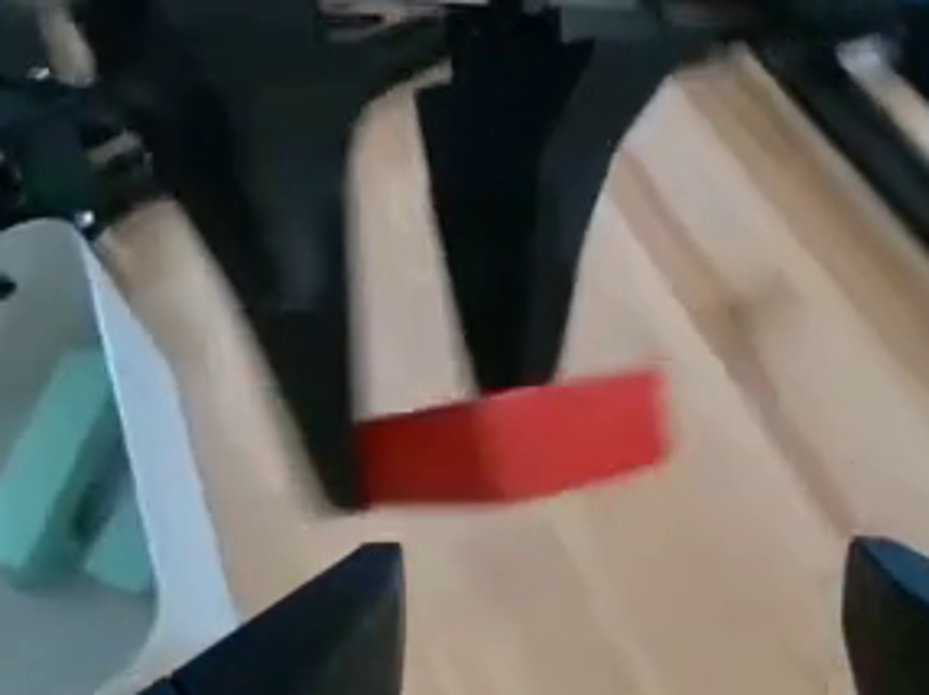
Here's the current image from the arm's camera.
**Question:** After a horizontal flip of the image, would the red block at (511, 446) sit on the right side of the teal block at (66, 449)?
Options: no | yes
**Answer:** no

**Question:** Packing a shelf left to right in the order shown in the photo, does the teal block at (66, 449) go in after or before the red block at (511, 446)?
Options: before | after
**Answer:** before

